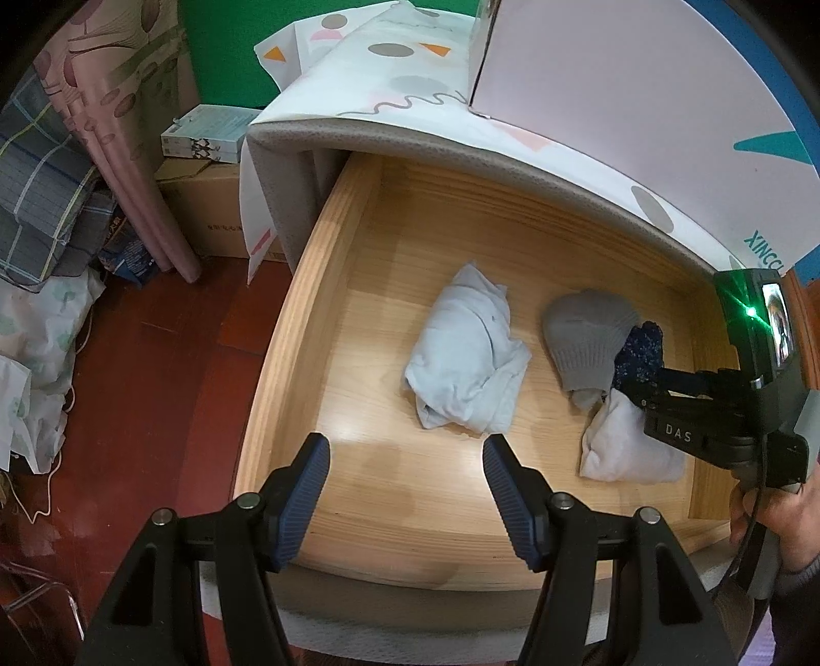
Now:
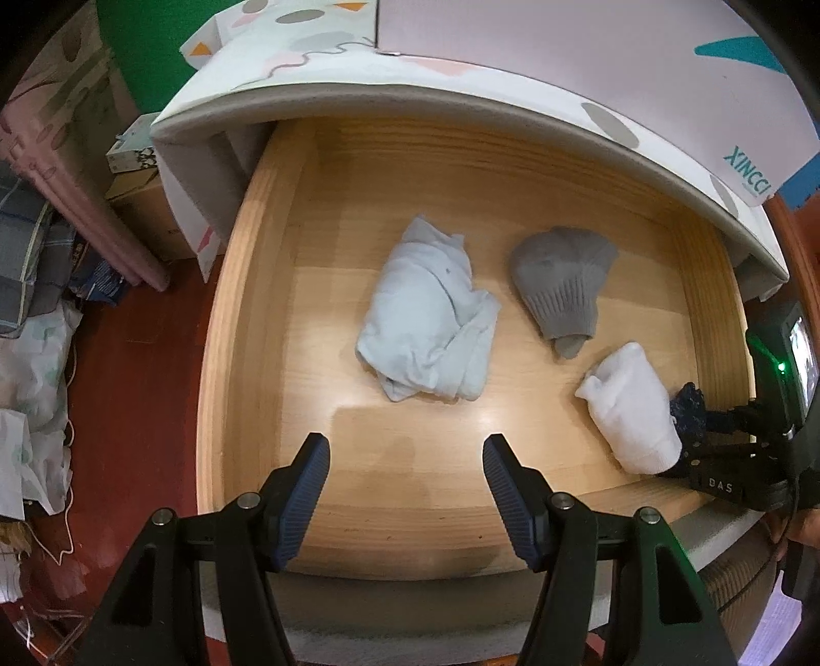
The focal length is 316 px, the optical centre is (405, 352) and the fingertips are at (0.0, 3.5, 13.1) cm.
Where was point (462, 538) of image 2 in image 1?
[471, 556]
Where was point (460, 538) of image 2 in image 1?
[470, 556]
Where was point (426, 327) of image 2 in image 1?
[469, 365]
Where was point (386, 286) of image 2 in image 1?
[437, 323]
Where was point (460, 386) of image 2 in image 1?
[490, 422]
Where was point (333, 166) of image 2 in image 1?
[392, 200]
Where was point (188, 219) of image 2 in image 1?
[253, 222]
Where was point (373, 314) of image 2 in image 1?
[423, 346]
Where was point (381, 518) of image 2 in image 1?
[397, 531]
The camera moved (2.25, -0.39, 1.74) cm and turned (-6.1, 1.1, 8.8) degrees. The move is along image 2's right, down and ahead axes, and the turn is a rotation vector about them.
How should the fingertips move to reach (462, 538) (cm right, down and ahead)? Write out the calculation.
In image 1: (471, 556)
Lens distortion: too large to triangulate
Estimated depth ≈ 13.0 cm
Right of the camera ≈ 2.7 cm
Down from the camera ≈ 8.9 cm
From the fingertips = (right, down, depth) - fingertips = (2.7, 8.9, 13.0) - (0.0, 3.5, 13.1) = (2.7, 5.4, -0.1) cm
Between the fingers? no
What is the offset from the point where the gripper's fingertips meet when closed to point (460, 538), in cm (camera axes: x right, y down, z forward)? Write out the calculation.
In image 1: (470, 556)
Lens distortion: too large to triangulate
Estimated depth ≈ 13.1 cm
Right of the camera ≈ 2.7 cm
Down from the camera ≈ 8.9 cm
From the fingertips = (right, down, depth) - fingertips = (2.7, 8.9, 13.1) - (0.0, 3.5, 13.1) = (2.7, 5.4, 0.0) cm
Between the fingers? no
